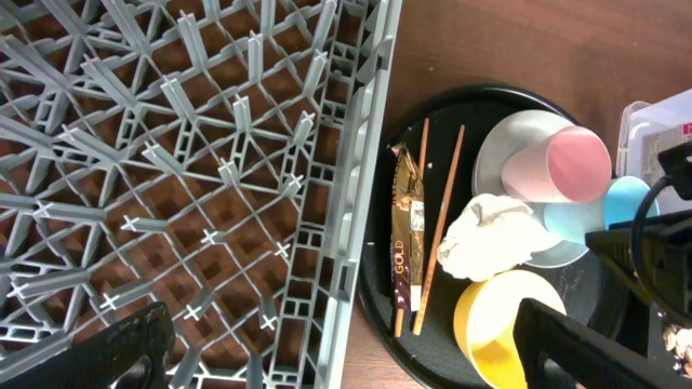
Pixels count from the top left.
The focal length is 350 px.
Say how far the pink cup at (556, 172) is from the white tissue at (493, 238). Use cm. 8.6
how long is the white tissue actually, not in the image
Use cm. 11.0
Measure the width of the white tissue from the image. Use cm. 7.7
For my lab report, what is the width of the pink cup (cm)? 6.8
